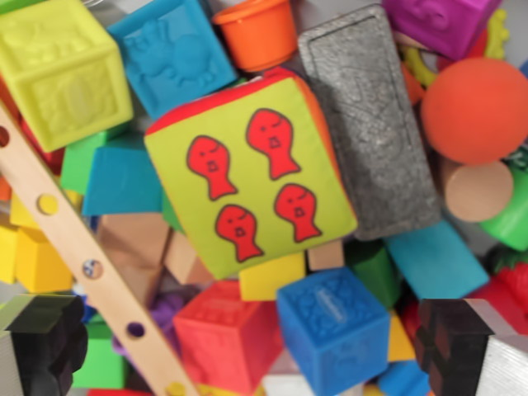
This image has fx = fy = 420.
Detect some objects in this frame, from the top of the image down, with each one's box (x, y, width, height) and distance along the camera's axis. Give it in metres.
blue rubber block: [108, 0, 129, 119], 0.235 m
orange plastic cup: [213, 0, 84, 72], 0.240 m
purple rubber block: [383, 0, 119, 60], 0.222 m
orange ball: [422, 58, 106, 107], 0.221 m
wooden strip with holes: [0, 102, 199, 294], 0.267 m
green wooden block: [60, 124, 68, 71], 0.263 m
blue rubber block: [82, 134, 80, 82], 0.265 m
yellow rubber block: [10, 191, 72, 38], 0.300 m
green wooden block: [162, 192, 23, 41], 0.287 m
blue rubber block: [384, 220, 105, 79], 0.279 m
yellow rubber block: [15, 228, 58, 65], 0.298 m
green wooden block: [344, 240, 57, 69], 0.287 m
yellow rubber block: [239, 252, 66, 49], 0.287 m
blue rubber block: [277, 268, 112, 128], 0.249 m
red rubber block: [174, 280, 109, 114], 0.277 m
yellow rubber block: [388, 310, 28, 52], 0.306 m
green wooden block: [73, 322, 57, 67], 0.323 m
blue rubber block: [378, 361, 53, 35], 0.319 m

